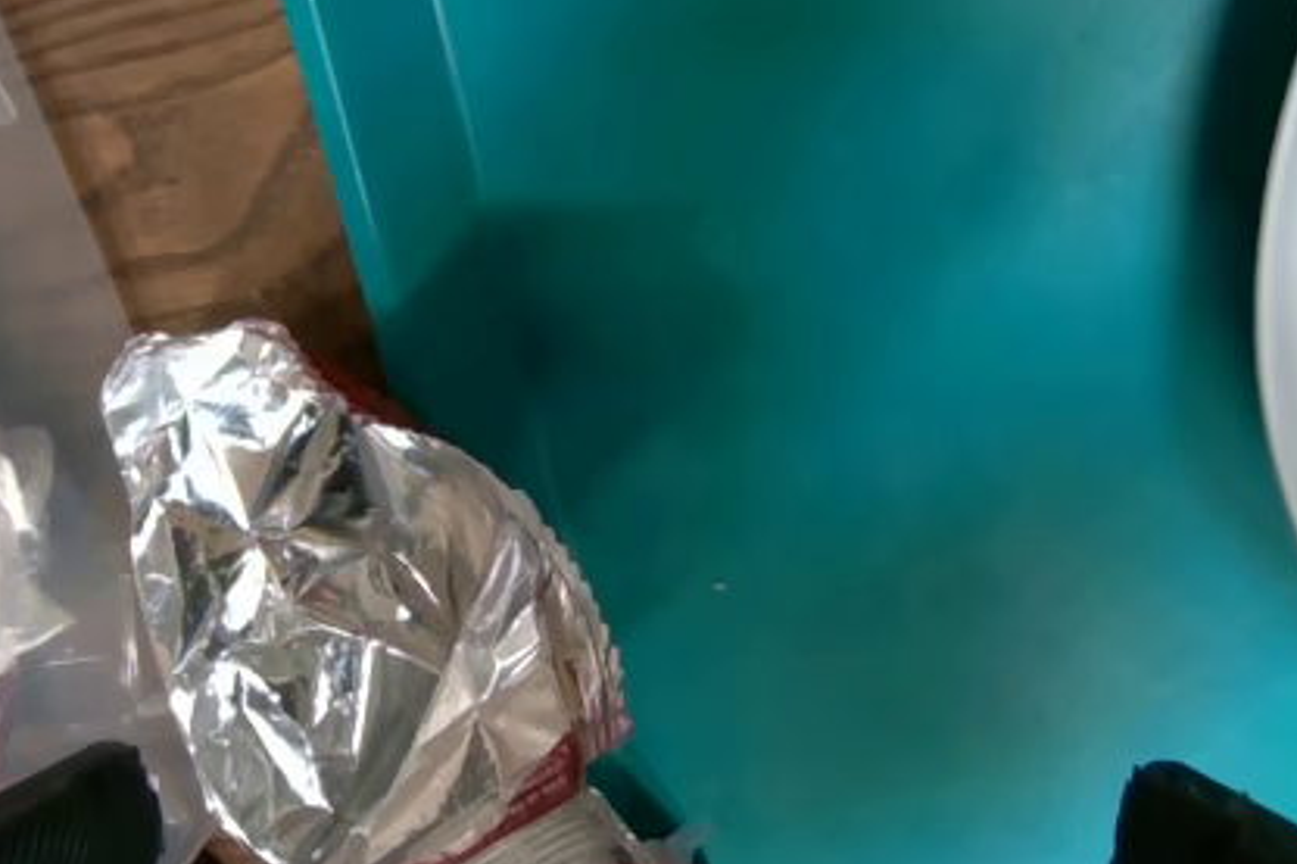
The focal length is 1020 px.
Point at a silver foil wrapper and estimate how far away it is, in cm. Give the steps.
Location: (375, 634)
Endpoints: (192, 337), (478, 838)
Size in pixels = √((478 - 192)² + (838 - 337)²) = 577 px
Actual size ≈ 8.0 cm
Distance from the camera = focal length · actual size / size in pixels = 1020 · 8.0 / 577 = 14.1 cm
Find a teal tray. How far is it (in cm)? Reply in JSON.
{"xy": [799, 141], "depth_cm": 13.9}
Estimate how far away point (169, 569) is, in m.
0.144
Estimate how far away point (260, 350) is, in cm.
14.3
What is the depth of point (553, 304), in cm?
15.7
